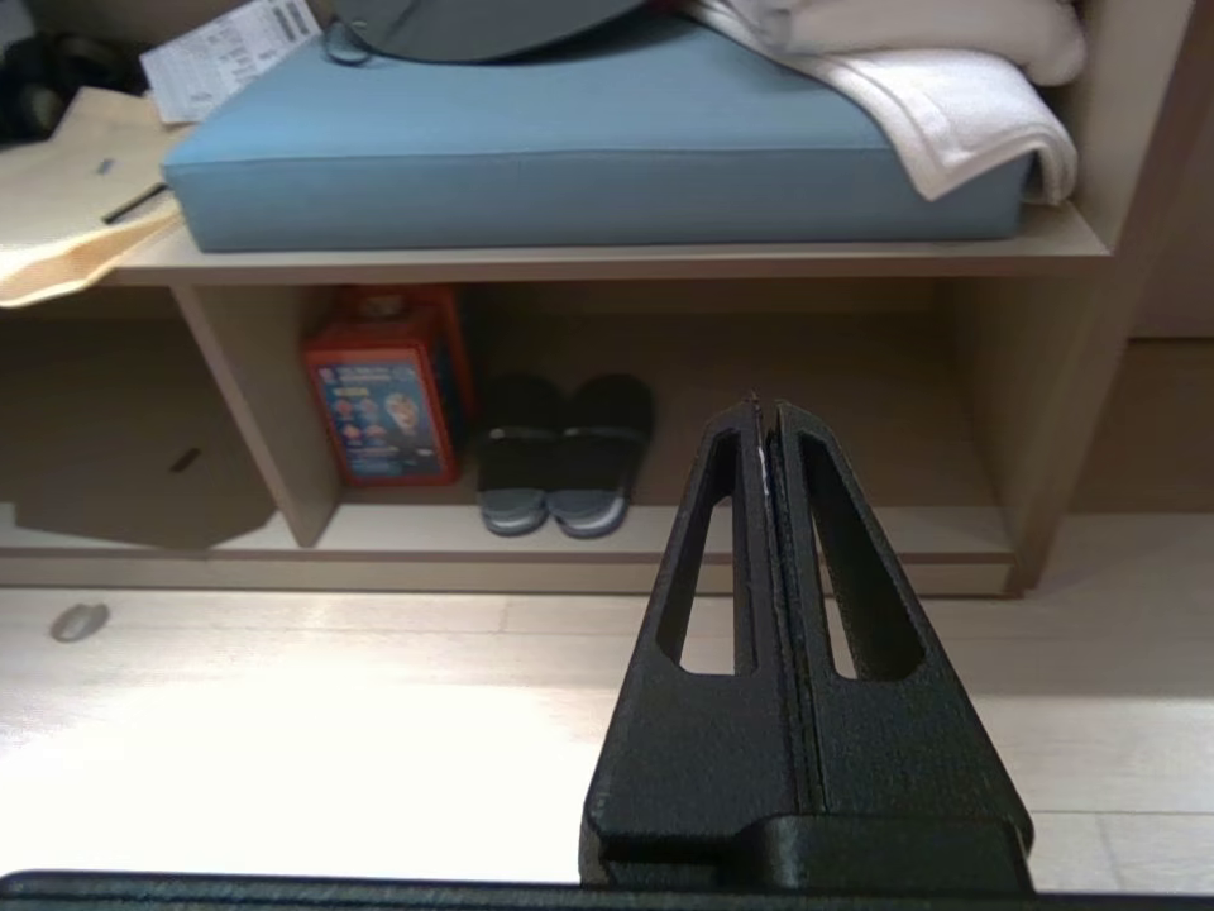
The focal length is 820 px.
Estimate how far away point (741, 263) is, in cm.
68.2
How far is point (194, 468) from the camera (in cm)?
103.0
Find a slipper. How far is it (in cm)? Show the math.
Location: (608, 409)
Opposite edges: (558, 446), (640, 465)
Span in pixels = √((640 - 558)² + (465 - 446)²) = 84 px
Physical span ≈ 10.2 cm
Distance from the camera = focal length × physical span / span in pixels = 820 × 10.2 / 84 = 99.6 cm
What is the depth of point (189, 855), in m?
0.73
